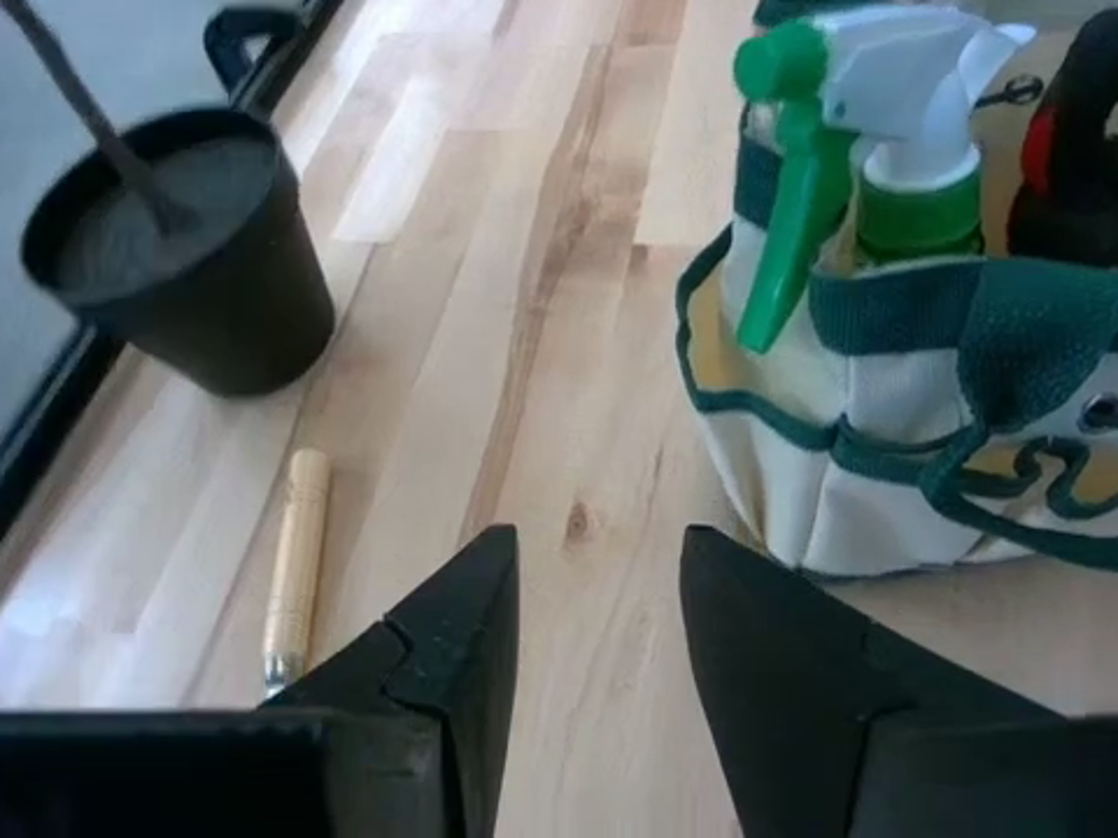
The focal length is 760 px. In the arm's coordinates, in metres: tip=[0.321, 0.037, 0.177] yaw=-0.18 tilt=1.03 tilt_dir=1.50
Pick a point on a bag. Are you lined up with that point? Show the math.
Bag: pixel (1000, 408)
Where the gripper would land if lowered straight down: (662, 808)
Error right in the image ≈ 0.086 m
Error up in the image ≈ 0.053 m
Image right, in the arm's axes = (cos(yaw), sin(yaw)) = (cos(-0.18), sin(-0.18)) = (0.984, -0.179)
Image up, in the arm's axes = (-sin(yaw), cos(yaw)) = (0.179, 0.984)
Move = error right × image right + error up × image up = 0.086 × (0.984, -0.179) + 0.053 × (0.179, 0.984) = (0.094, 0.037) m
New position = tip + move = (0.321, 0.037) + (0.094, 0.037) = (0.415, 0.074) m
Distance to move = √(0.094² + 0.037²) = 0.101 m
Lined up (within 0.02 m)? 0.101 ≥ 0.02, so no
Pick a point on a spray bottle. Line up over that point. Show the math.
Spray bottle: pixel (876, 73)
Where the gripper would land if lowered straight down: (662, 808)
Error right in the image ≈ 0.064 m
Error up in the image ≈ 0.102 m
Image right, in the arm's axes = (cos(yaw), sin(yaw)) = (cos(-0.18), sin(-0.18)) = (0.984, -0.179)
Image up, in the arm's axes = (-sin(yaw), cos(yaw)) = (0.179, 0.984)
Move = error right × image right + error up × image up = 0.064 × (0.984, -0.179) + 0.102 × (0.179, 0.984) = (0.081, 0.089) m
New position = tip + move = (0.321, 0.037) + (0.081, 0.089) = (0.402, 0.126) m
Distance to move = √(0.081² + 0.089²) = 0.120 m
Lined up to begin with (within 0.02 m)? 0.120 ≥ 0.02, so no
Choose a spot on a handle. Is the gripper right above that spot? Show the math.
Handle: pixel (301, 536)
Where the gripper would land if lowered straight down: (662, 808)
Error right in the image ≈ -0.138 m
Error up in the image ≈ 0.106 m
Image right, in the arm's axes = (cos(yaw), sin(yaw)) = (cos(-0.18), sin(-0.18)) = (0.984, -0.179)
Image up, in the arm's axes = (-sin(yaw), cos(yaw)) = (0.179, 0.984)
Move = error right × image right + error up × image up = -0.138 × (0.984, -0.179) + 0.106 × (0.179, 0.984) = (-0.117, 0.129) m
New position = tip + move = (0.321, 0.037) + (-0.117, 0.129) = (0.204, 0.166) m
Distance to move = √((-0.117)² + 0.129²) = 0.174 m
Lined up (within 0.02 m)? 0.174 ≥ 0.02, so no
